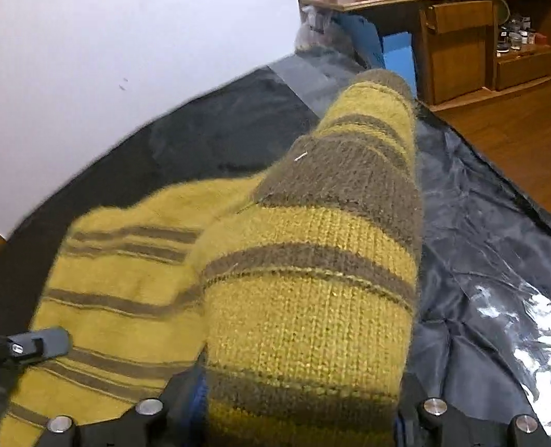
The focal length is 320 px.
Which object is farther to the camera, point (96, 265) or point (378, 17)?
point (378, 17)

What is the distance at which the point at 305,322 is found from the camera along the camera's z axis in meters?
0.072

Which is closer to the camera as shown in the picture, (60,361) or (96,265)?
(60,361)

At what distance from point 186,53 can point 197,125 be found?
1.168 m

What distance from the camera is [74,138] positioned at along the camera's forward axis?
4.435ft

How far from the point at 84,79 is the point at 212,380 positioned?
1591mm

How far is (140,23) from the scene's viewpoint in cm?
112.7

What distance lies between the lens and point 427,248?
0.194 m

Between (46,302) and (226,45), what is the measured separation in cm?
147.5

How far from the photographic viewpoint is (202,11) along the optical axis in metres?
1.193

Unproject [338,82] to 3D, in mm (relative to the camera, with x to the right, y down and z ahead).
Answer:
(73, -173, 357)

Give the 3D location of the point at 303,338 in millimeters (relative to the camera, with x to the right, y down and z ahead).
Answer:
(6, 26, 70)

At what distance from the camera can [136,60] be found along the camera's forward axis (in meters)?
1.242

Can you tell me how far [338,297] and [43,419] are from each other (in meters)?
0.204

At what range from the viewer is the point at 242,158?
0.323 metres

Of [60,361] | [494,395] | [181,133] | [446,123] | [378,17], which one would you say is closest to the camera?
[494,395]

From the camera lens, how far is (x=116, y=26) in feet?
3.581

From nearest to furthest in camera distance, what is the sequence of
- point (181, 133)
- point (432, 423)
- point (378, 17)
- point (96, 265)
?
1. point (432, 423)
2. point (96, 265)
3. point (181, 133)
4. point (378, 17)

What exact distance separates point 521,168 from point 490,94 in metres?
0.489

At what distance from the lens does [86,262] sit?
201 millimetres

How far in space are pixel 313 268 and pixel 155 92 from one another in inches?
61.89

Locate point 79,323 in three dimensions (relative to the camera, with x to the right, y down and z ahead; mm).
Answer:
(-127, 60, 171)

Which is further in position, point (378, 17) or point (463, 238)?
point (378, 17)
